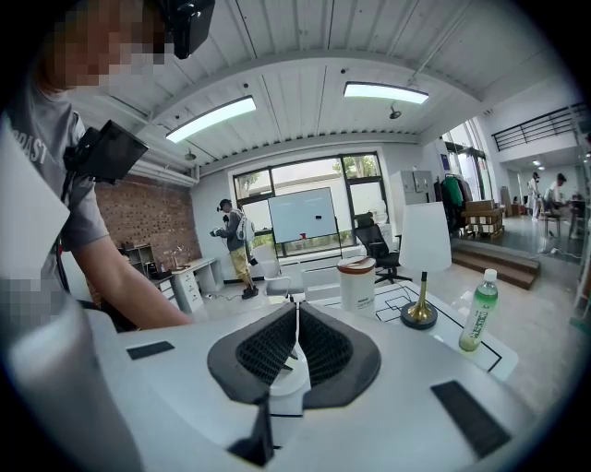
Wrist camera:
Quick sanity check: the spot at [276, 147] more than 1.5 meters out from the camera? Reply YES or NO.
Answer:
YES
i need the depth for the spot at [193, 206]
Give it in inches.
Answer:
The spot at [193, 206] sits about 115.7 inches away.
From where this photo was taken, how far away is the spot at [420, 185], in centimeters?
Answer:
I'd say 221.7 centimeters.
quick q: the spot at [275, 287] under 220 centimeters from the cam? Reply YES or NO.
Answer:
YES
